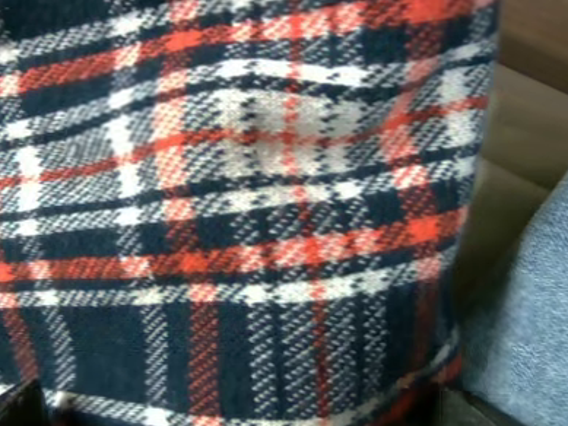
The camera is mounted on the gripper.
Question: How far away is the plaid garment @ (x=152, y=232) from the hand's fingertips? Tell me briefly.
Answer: The gap between the jaw tips and the plaid garment @ (x=152, y=232) is about 4.0 cm.

